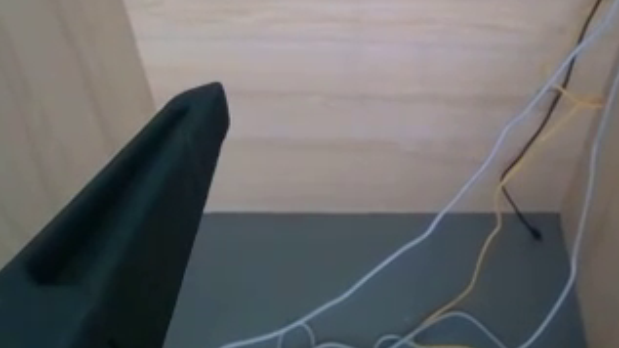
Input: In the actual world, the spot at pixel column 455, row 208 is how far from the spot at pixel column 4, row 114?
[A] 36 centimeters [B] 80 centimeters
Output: B
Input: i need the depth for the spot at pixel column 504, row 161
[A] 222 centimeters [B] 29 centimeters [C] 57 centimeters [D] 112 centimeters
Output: D
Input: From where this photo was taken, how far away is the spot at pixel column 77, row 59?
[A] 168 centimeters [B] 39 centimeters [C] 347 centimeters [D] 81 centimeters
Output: D
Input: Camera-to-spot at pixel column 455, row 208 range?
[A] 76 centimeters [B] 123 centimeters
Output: B
